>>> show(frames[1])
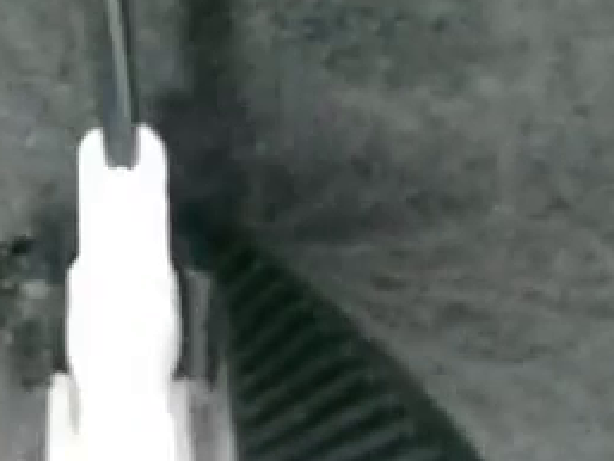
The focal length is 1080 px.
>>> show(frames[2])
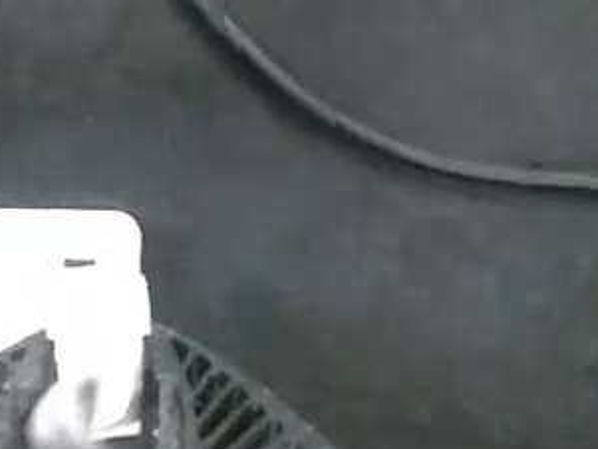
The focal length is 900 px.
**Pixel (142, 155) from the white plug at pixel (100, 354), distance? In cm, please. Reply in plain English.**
Going straight from pixel (142, 155) to the white plug at pixel (100, 354) covers 4.8 centimetres.

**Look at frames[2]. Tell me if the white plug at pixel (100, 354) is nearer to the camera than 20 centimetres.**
yep

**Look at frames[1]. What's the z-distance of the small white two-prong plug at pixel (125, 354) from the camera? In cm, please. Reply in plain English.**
Looking through the camera, the small white two-prong plug at pixel (125, 354) is about 11.0 centimetres away.

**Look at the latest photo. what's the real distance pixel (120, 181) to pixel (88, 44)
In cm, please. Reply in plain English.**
From pixel (120, 181) to pixel (88, 44) it is 2.6 centimetres.

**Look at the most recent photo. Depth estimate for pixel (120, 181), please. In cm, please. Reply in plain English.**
Along the camera's viewing axis, pixel (120, 181) is 16.1 centimetres out.

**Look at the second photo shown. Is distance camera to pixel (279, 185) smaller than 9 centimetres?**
nope

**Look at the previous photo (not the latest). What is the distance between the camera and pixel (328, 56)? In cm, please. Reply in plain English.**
Pixel (328, 56) is at a depth of 9.7 centimetres.

